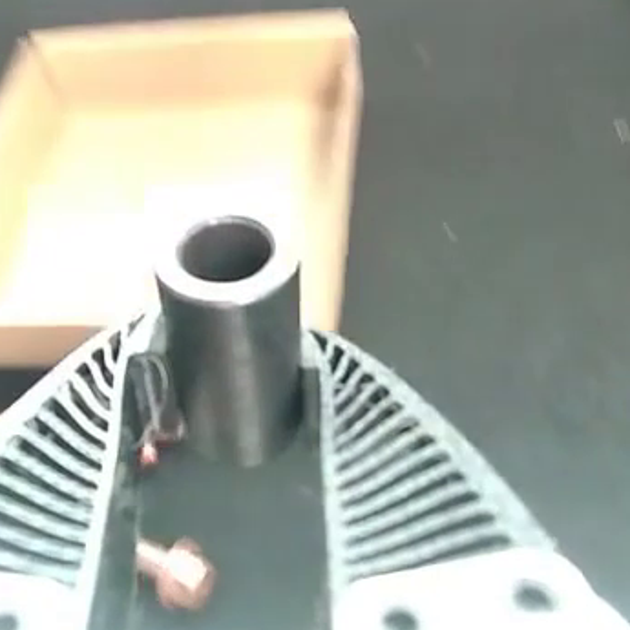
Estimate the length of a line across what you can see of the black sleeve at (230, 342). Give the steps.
True span ≈ 1.9 cm
Opposite edges: (166, 351), (302, 332)
Apparent span = sqrt((302 - 166)^2 + (351 - 332)^2) = 137 px
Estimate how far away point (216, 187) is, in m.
0.374
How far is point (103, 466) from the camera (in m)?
0.095
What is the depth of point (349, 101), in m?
0.352
